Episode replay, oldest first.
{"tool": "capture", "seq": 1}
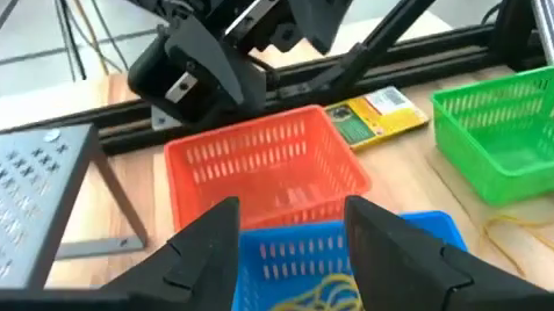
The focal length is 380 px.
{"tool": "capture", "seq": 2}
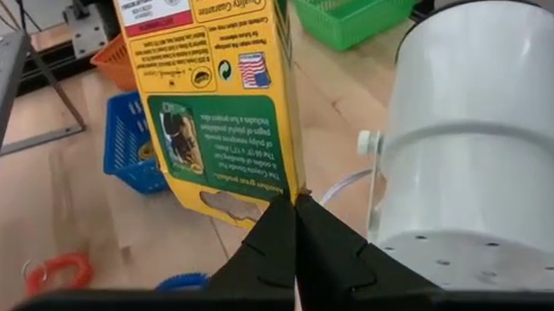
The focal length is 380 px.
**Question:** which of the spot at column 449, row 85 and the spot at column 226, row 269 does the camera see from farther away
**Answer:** spot at column 449, row 85

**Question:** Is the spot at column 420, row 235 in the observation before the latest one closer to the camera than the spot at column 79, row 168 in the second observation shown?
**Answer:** Yes.

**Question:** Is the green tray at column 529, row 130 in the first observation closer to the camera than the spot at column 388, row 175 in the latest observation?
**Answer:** No.

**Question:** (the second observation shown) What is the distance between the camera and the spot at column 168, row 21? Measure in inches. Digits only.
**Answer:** 4.6

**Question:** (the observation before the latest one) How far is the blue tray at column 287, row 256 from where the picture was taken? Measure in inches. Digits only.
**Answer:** 11.1

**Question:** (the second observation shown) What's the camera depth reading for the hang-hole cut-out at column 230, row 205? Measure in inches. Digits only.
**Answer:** 5.2

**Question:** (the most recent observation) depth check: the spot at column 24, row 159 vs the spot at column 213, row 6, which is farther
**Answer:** spot at column 24, row 159

